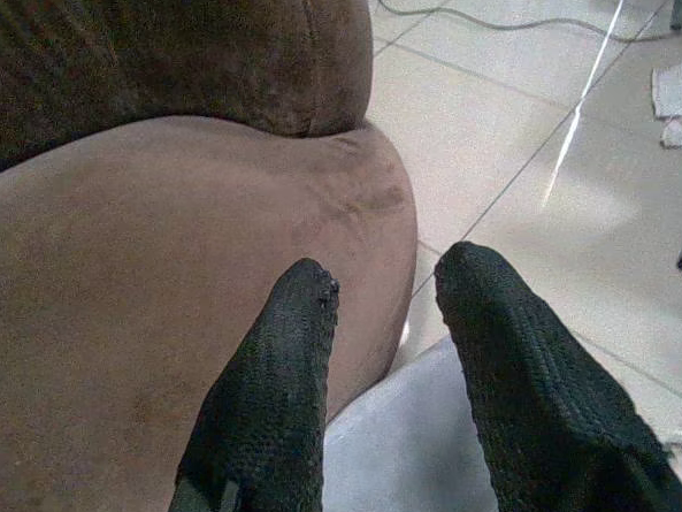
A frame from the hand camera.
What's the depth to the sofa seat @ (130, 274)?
About 44.6 cm.

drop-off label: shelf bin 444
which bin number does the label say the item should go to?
shelf bin 444

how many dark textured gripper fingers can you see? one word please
two

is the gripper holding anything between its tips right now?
no, there's nothing held between the tips.

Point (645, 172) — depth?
Approximately 98.8 cm.

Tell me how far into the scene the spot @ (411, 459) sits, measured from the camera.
39.6 cm or so.

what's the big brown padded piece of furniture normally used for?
sitting on

